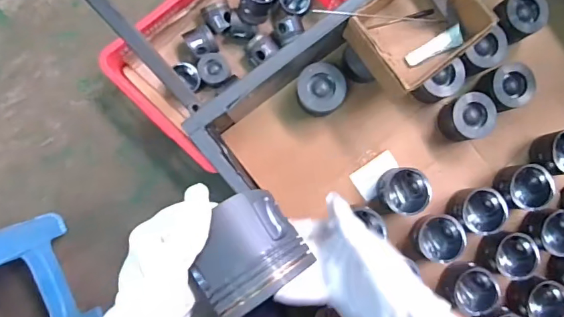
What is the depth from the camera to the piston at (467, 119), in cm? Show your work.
Edge pixels: (437, 116), (497, 116)
Actual span across the line of sight ≈ 11.3 cm
Span in pixels = 497 − 437 = 60 px
Focal length ≈ 440 px
Depth = focal length × actual span ÷ span in pixels = 440 × 11.3 ÷ 60 = 82.9 cm
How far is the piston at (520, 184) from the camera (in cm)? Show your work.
Edge pixels: (492, 187), (555, 187)
Actual span across the line of sight ≈ 12.1 cm
Span in pixels = 555 − 492 = 63 px
Depth = focal length × actual span ÷ span in pixels = 440 × 12.1 ÷ 63 = 84.5 cm
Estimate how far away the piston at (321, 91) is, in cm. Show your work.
Edge pixels: (322, 60), (322, 116)
Actual span across the line of sight ≈ 10.0 cm
Span in pixels = 116 − 60 = 56 px
Depth = focal length × actual span ÷ span in pixels = 440 × 10.0 ÷ 56 = 78.6 cm
